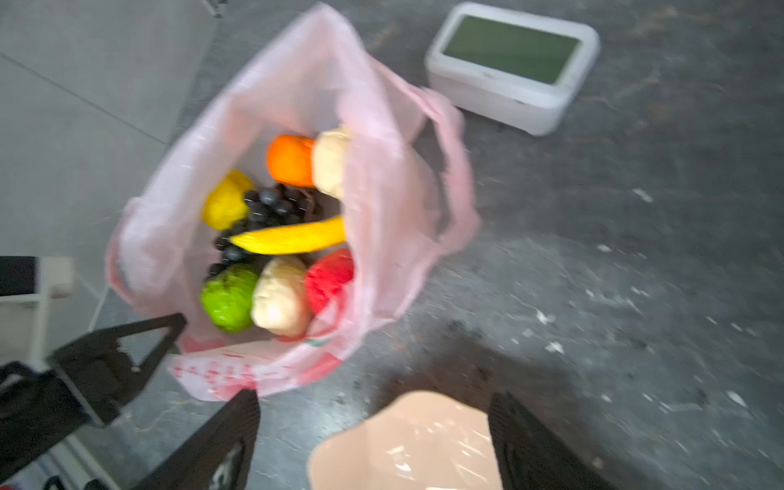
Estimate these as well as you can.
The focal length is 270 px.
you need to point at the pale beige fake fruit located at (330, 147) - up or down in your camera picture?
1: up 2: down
1: up

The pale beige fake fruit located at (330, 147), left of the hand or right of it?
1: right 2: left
2: left

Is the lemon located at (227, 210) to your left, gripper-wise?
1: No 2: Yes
2: Yes

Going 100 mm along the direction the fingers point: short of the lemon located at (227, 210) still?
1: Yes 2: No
1: Yes

